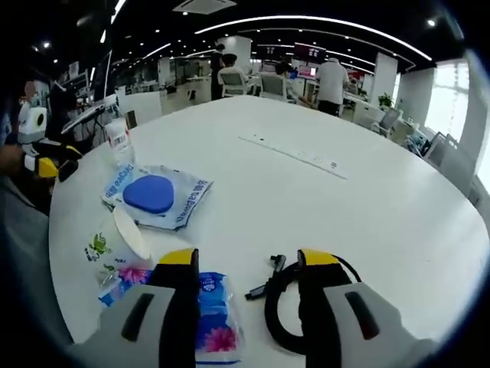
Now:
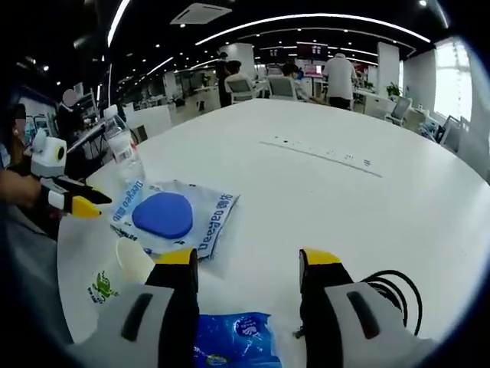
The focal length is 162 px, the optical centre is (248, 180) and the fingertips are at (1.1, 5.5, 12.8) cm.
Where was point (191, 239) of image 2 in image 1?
[170, 213]
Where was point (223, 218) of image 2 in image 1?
[198, 198]
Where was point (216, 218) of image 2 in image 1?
[192, 198]
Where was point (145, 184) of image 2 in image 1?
[135, 167]
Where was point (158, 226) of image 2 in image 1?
[144, 203]
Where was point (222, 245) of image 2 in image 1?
[194, 218]
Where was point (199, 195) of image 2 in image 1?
[181, 179]
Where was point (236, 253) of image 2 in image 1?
[205, 226]
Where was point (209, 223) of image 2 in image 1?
[186, 201]
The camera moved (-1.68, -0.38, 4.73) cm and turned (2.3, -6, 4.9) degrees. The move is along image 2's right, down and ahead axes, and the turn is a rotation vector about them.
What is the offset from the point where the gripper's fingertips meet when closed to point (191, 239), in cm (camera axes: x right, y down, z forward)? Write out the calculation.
Match in image 1: (170, 213)
Lens distortion: small
Corrected for the turn = (170, 213) rotated by (-2.3, 6, -4.9) degrees = (193, 224)
Shift in y = 224 - 239 = -15 px
Pixels from centre = 224 - 180 = 44 px
Depth = (focal length · move down - pixels from centre · move ahead) / shift = (162 · (-0.38) - 44 · 4.73) / (-15) = (-61.56 - 208.12) / (-15) = -269.68 / (-15) = 18.0 cm
Right of the camera ≈ -7.0 cm
Down from the camera ≈ 7.2 cm
Offset = (right, down, depth) - fingertips = (-7.0, 7.2, 18.0) - (1.1, 5.5, 12.8) = (-8.1, 1.7, 5.2) cm
Would closing now pinch that exact spot? no
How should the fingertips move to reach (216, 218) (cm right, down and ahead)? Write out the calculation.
Match in image 1: (192, 198)
Lens distortion: small
Corrected for the turn = (192, 198) rotated by (-2.3, 6, -4.9) degrees = (212, 208)
Shift in y = 208 - 218 = -10 px
Pixels from centre = 208 - 180 = 28 px
Depth = (focal length · move down - pixels from centre · move ahead) / shift = (162 · (-0.38) - 28 · 4.73) / (-10) = (-61.56 - 132.44) / (-10) = -194 / (-10) = 19.4 cm
Right of the camera ≈ -4.0 cm
Down from the camera ≈ 4.7 cm
Offset = (right, down, depth) - fingertips = (-4.0, 4.7, 19.4) - (1.1, 5.5, 12.8) = (-5.1, -0.8, 6.6) cm
Would closing now pinch that exact spot? no
